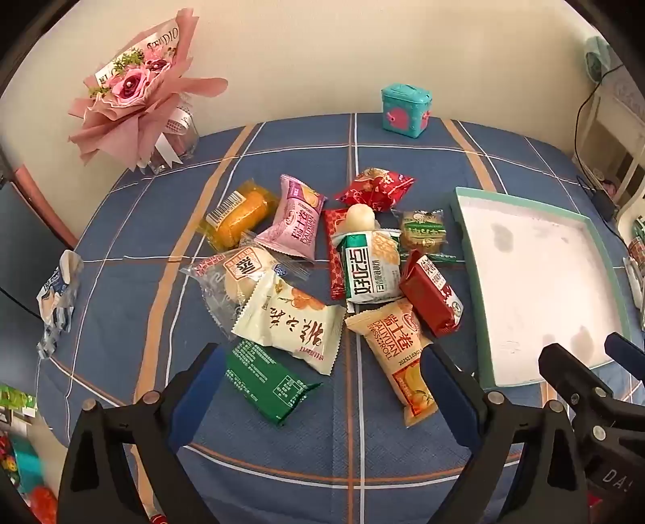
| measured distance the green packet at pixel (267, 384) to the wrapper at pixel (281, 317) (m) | 0.06 |
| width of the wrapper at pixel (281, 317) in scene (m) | 0.05 |
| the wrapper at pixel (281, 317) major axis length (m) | 0.09 |
